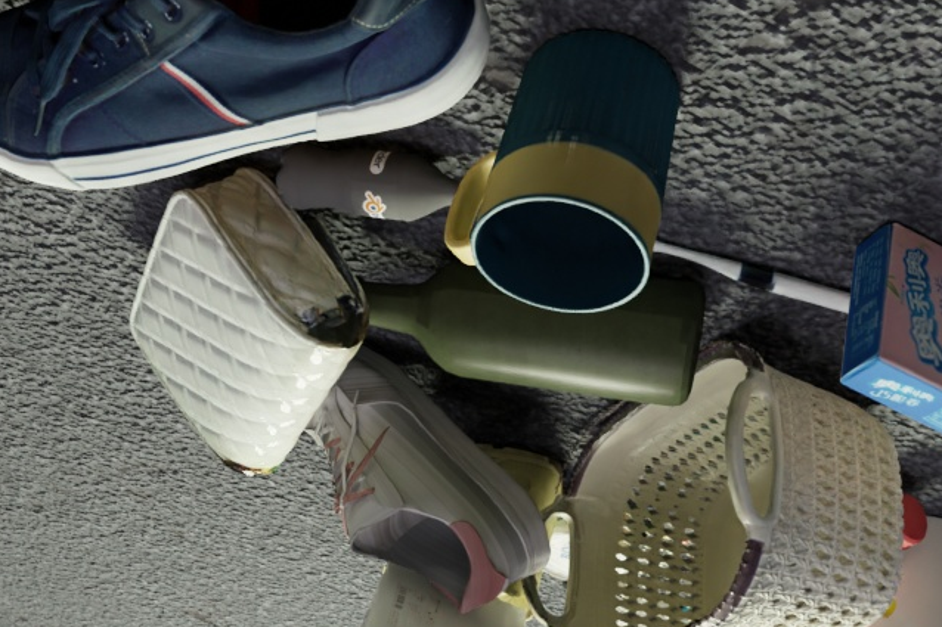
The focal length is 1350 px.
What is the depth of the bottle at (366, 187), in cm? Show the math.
Edge pixels: (276, 174), (456, 191)
Real size ≈ 9.8 cm
Size in pixels = sqrt((456 - 276)^2 + (191 - 174)^2) = 181 px
Distance = focal length * real size / size in pixels = 1350 * 9.8 / 181 = 73.1 cm
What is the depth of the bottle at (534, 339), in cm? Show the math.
Edge pixels: (369, 324), (699, 344)
Real size ≈ 19.3 cm
Size in pixels = sqrt((699 - 369)^2 + (344 - 324)^2) = 331 px
Distance = focal length * real size / size in pixels = 1350 * 19.3 / 331 = 78.7 cm
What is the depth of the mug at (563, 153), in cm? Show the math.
Edge pixels: (596, 29), (540, 309)
Real size ≈ 13.7 cm
Size in pixels = sqrt((596 - 540)^2 + (309 - 29)^2) = 286 px
Distance = focal length * real size / size in pixels = 1350 * 13.7 / 286 = 64.7 cm
